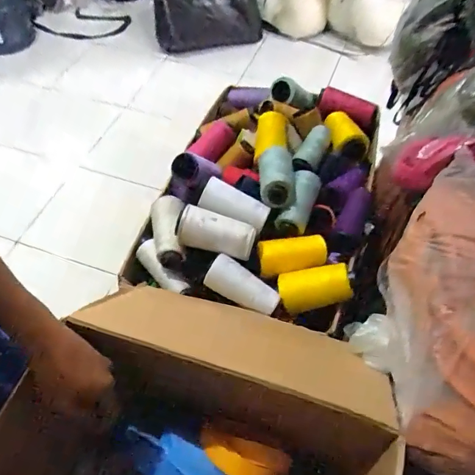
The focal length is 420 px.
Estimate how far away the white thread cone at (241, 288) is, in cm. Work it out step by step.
Opposite edges: (209, 267), (277, 305)
Physical size: about 11.1 cm
Apparent size = sqrt((277 - 209)^2 + (305 - 267)^2) = 78 px
Depth = focal length * physical size / apparent size = 420 * 11.1 / 78 = 59.8 cm
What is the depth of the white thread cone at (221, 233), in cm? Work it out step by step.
Opposite edges: (179, 222), (253, 247)
Physical size: about 11.2 cm
Apparent size = sqrt((253 - 179)^2 + (247 - 222)^2) = 78 px
Depth = focal length * physical size / apparent size = 420 * 11.2 / 78 = 60.3 cm
